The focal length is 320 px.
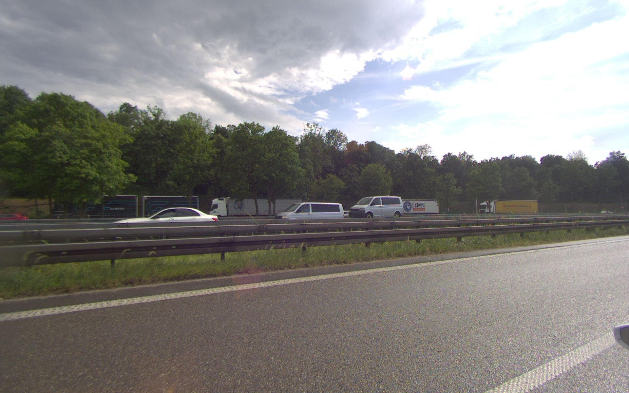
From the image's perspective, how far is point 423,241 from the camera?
9.32m

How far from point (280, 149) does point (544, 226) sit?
30033mm

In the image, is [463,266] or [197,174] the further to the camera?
[197,174]

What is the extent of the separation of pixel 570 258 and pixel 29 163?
37426 millimetres

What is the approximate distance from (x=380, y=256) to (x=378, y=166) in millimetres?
41887

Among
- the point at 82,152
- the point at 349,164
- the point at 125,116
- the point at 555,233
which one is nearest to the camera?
the point at 555,233

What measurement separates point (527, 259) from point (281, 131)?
35023 mm

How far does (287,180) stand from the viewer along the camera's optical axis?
3893 centimetres

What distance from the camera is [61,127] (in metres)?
28.0

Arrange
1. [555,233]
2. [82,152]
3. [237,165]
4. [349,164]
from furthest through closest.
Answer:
[349,164]
[237,165]
[82,152]
[555,233]

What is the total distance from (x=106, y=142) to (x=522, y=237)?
33110mm

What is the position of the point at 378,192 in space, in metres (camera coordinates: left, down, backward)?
(-9.28, -0.94, -48.64)

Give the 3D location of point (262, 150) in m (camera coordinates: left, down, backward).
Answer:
(6.84, -5.84, -40.41)

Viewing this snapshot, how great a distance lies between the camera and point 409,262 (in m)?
8.88

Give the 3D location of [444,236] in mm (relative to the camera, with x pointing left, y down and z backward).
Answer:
(-4391, 1251, -11108)

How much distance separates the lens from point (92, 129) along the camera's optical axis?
2965 centimetres

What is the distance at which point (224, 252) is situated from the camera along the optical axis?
818 cm

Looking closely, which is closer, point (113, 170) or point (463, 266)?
point (463, 266)

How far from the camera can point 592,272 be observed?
6647 millimetres

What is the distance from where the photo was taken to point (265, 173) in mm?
38424

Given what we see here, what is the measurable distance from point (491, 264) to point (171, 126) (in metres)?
61.3

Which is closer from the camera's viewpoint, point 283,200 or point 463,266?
point 463,266

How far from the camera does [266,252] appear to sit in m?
7.07
